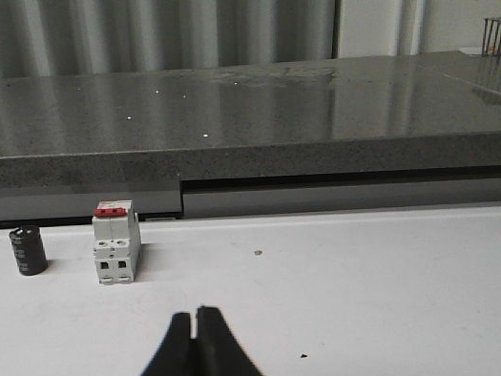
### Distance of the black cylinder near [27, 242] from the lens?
I'd say 48.1 centimetres.

